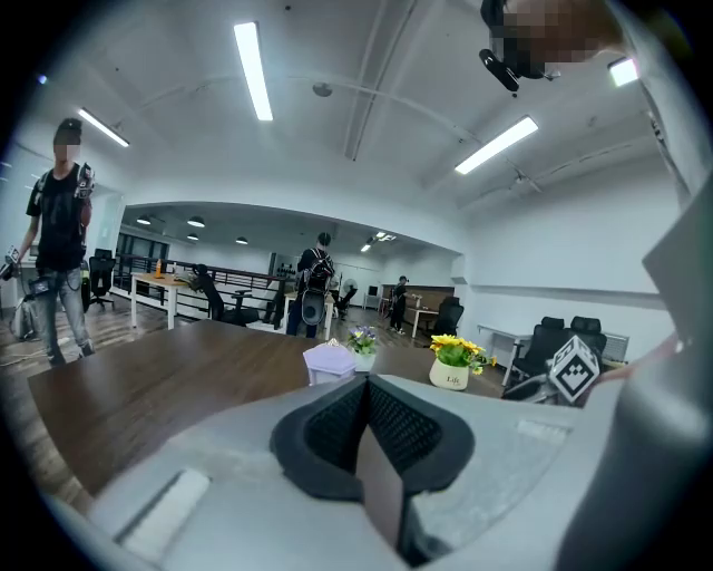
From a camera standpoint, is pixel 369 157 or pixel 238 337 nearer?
pixel 238 337

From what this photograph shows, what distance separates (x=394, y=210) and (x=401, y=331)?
2.94 metres

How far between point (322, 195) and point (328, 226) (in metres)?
1.94

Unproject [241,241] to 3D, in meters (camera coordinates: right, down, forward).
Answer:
(-3.301, -1.329, 3.981)

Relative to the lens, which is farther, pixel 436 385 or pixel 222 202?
pixel 222 202

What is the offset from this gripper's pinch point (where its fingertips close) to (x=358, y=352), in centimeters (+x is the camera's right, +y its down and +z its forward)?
(-1.5, 14.3, 38.9)

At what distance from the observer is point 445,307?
113.47 inches

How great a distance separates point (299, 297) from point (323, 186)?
1.94 m

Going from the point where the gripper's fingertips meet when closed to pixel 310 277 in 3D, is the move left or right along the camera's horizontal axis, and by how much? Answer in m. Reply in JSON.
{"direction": "left", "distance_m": 0.615}

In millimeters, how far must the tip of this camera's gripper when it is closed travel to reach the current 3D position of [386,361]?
573

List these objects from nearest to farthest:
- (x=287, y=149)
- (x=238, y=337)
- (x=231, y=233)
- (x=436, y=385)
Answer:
(x=436, y=385), (x=238, y=337), (x=287, y=149), (x=231, y=233)

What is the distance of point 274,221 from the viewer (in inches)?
166.42

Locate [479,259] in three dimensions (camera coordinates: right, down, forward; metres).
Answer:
(2.382, -0.604, 2.924)

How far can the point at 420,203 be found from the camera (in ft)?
9.64

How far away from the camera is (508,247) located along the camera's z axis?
2301mm

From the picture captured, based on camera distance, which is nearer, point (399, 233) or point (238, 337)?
point (238, 337)

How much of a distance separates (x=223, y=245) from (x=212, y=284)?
3.19 m

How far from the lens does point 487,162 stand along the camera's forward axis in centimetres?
183.0

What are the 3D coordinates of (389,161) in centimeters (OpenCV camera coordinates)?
(53.2, -237.3, 263.6)

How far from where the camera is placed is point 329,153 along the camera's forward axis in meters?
2.56

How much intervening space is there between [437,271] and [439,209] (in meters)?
1.71

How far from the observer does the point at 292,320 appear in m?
2.08

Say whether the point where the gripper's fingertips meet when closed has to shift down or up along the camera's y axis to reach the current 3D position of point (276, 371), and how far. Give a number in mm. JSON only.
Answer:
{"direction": "down", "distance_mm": 180}

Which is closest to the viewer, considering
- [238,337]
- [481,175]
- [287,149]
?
[238,337]

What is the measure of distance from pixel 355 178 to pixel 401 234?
51.45 inches

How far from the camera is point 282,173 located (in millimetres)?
2428

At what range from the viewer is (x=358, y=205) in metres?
2.72
